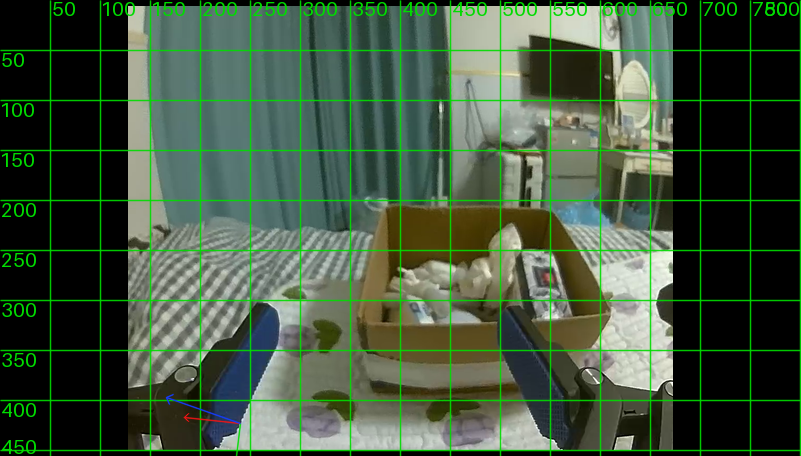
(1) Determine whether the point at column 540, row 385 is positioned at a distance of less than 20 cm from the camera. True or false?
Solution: True.
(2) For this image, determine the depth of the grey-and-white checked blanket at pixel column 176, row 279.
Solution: 31.3 cm.
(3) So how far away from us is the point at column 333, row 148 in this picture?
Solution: 215.4 cm.
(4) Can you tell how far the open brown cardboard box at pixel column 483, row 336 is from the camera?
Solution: 23.3 cm.
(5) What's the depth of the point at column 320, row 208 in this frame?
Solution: 215.7 cm.
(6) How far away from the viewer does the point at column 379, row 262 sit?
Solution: 33.2 cm.
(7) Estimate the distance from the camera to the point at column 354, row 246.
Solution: 55.2 cm.
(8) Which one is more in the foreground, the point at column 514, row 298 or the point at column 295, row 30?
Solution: The point at column 514, row 298.
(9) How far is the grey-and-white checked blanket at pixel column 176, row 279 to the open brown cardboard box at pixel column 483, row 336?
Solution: 33.6 cm.
